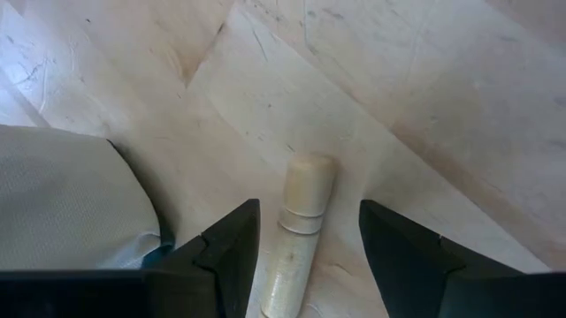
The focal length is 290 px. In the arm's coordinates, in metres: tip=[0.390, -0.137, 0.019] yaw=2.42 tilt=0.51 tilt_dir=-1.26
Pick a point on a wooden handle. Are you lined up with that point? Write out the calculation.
Wooden handle: at (311, 169)
Going straight down, the gripper lands at: (312, 211)
Gap right in the picture ~ 0.002 m
Gap up in the picture ~ 0.017 m
Picture right, in the arm's axes = (cos(yaw), sin(yaw)) = (cos(2.42), sin(2.42)) = (-0.751, 0.661)
Picture up, in the arm's axes = (-sin(yaw), cos(yaw)) = (-0.661, -0.751)
Move = gap right * picture right + gap up * picture up = 0.002 * (-0.751, 0.661) + 0.017 * (-0.661, -0.751) = (-0.013, -0.011) m
Goal = tip + move = (0.390, -0.137) + (-0.013, -0.011) = (0.377, -0.148) m
Distance to move = sqrt((-0.013)**2 + (-0.011)**2) = 0.017 m
Lined up (within 0.02 m)? 0.017 < 0.02, so yes
